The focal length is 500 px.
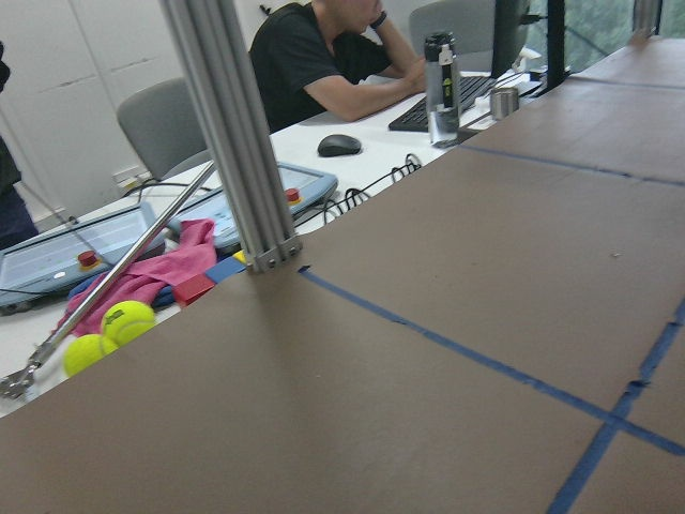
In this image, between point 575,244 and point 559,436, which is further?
point 575,244

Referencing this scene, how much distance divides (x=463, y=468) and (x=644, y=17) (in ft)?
4.230

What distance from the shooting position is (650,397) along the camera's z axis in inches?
14.20

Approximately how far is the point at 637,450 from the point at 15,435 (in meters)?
0.495

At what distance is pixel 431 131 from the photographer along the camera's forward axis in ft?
3.561

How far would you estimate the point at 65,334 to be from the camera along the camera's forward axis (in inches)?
26.41

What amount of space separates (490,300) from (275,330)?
0.213 metres

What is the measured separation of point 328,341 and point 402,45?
135.9cm

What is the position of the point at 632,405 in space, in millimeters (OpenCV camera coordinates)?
(209, 105, 358)

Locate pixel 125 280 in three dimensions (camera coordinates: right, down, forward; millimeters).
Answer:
(-325, 30, 744)

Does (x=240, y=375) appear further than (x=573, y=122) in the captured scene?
No

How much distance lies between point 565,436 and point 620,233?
11.29 inches

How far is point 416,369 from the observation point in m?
0.422

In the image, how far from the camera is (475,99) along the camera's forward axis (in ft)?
3.987

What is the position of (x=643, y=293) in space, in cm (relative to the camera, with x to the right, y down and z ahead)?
(27.5, 3.1, 45.4)

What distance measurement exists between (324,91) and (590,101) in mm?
678

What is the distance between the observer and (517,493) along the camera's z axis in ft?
1.042

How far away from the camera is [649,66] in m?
1.032

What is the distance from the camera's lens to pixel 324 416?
396mm

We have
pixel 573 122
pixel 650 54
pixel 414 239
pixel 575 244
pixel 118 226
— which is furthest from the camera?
pixel 650 54

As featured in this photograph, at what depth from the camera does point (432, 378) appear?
411mm

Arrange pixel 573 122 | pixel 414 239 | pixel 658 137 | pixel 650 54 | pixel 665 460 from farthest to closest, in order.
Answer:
pixel 650 54
pixel 573 122
pixel 658 137
pixel 414 239
pixel 665 460

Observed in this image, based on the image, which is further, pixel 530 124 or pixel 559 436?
pixel 530 124
